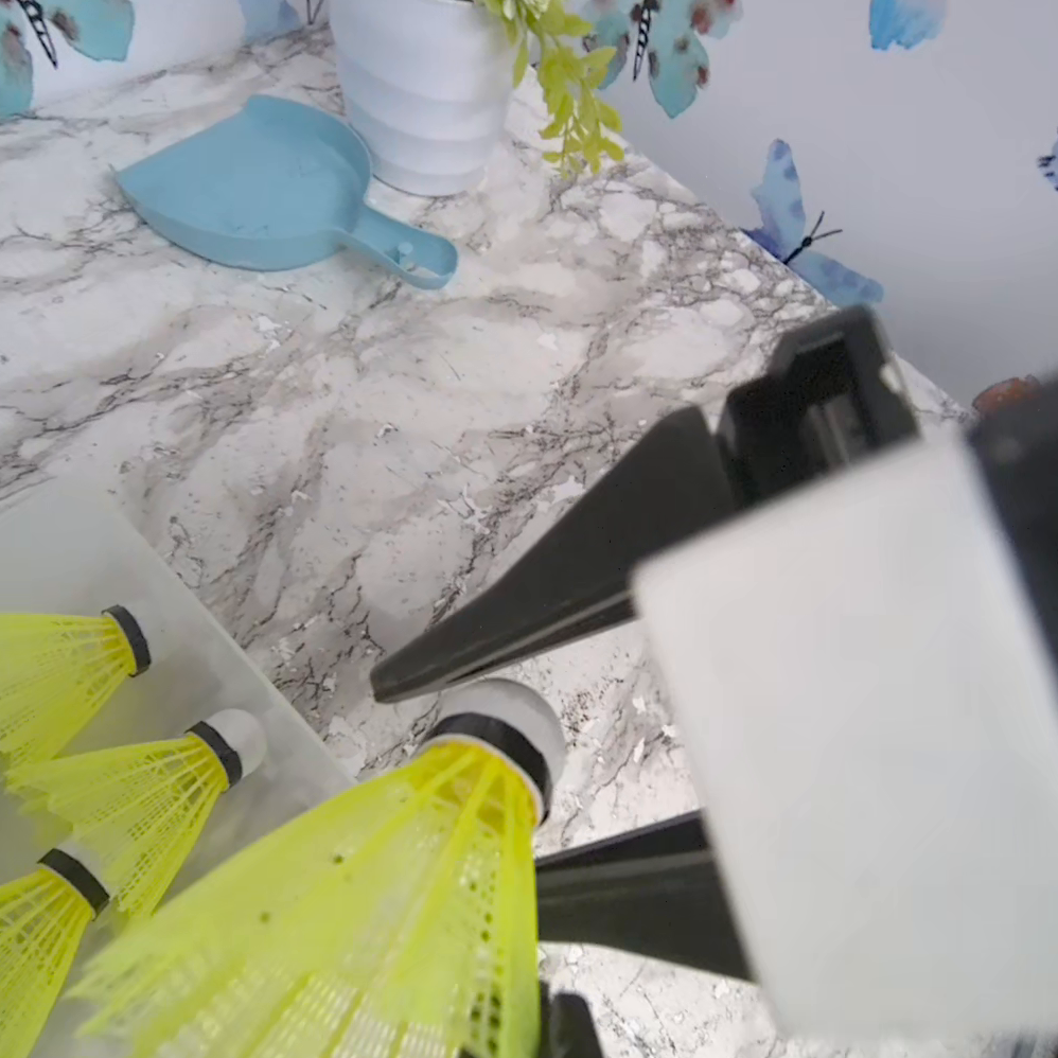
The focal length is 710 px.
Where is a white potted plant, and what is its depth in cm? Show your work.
Pixel: (438, 34)
Opposite edges: (342, 87), (610, 58)
Apparent size = √((610 − 342)² + (87 − 58)²) = 270 px
True size ≈ 15.6 cm
Distance = focal length × true size / apparent size = 710 × 15.6 / 270 = 41.0 cm
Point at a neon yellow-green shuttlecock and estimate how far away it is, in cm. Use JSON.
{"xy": [135, 798], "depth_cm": 23.5}
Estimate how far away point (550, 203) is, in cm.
50.1
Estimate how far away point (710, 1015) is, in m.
0.293
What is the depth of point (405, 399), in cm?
39.5
